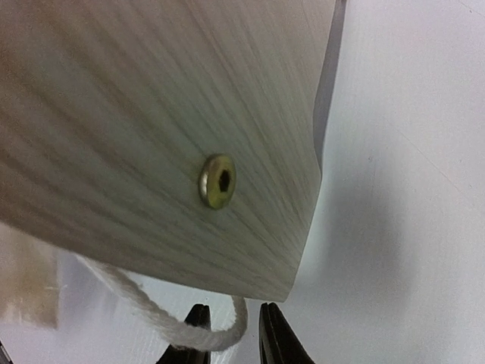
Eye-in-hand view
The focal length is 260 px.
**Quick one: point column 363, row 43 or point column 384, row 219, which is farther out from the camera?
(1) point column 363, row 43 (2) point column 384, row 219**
1

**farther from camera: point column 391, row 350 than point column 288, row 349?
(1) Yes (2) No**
1

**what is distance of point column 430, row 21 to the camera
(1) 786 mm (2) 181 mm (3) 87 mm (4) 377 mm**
2

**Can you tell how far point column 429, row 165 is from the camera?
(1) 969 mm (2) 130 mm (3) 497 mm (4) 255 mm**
2

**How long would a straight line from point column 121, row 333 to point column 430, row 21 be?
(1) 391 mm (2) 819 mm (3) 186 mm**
1

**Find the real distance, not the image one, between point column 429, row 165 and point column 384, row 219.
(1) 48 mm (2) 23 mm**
1

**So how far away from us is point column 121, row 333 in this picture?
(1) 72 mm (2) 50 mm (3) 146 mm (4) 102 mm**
3

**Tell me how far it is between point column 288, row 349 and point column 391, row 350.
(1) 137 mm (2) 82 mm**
2

